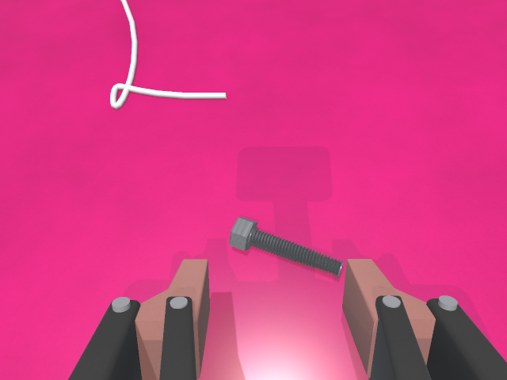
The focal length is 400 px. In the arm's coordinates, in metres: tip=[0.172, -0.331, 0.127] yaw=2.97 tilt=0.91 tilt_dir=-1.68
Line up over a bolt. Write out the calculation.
Bolt: at (280, 248)
Spot straight below the gripper: (277, 308)
Error right in the picture: about 0.002 m
Error up in the picture: about 0.023 m
Picture right, in the arm's axes = (cos(yaw), sin(yaw)) = (cos(2.97), sin(2.97)) = (-0.985, 0.171)
Picture up, in the arm's axes = (-sin(yaw), cos(yaw)) = (-0.171, -0.985)
Move = error right * picture right + error up * picture up = 0.002 * (-0.985, 0.171) + 0.023 * (-0.171, -0.985) = (-0.006, -0.022) m
New position = tip + move = (0.172, -0.331) + (-0.006, -0.022) = (0.166, -0.353) m
Length of the move = sqrt((-0.006)^2 + (-0.022)^2) = 0.023 m
Lined up already (within 0.02 m)? 0.023 >= 0.02, so no
